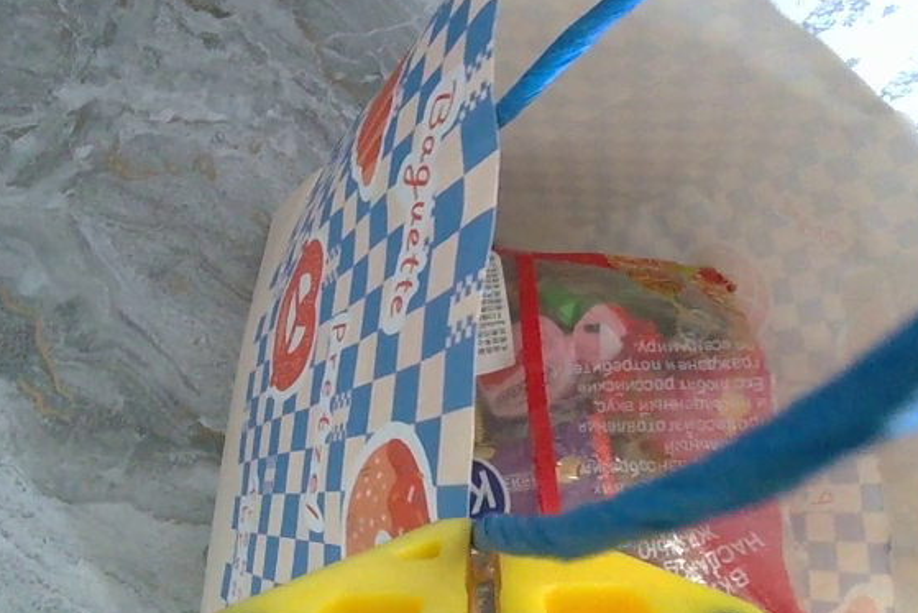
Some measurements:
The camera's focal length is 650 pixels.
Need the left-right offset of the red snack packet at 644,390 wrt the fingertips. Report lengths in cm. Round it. Roughly 6 cm to the right.
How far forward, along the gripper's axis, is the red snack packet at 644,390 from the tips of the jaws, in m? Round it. 0.14 m from the fingertips.
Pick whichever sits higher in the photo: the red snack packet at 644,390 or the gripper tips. The red snack packet at 644,390 is higher in the photo.
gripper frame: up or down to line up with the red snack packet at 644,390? Move the gripper down.
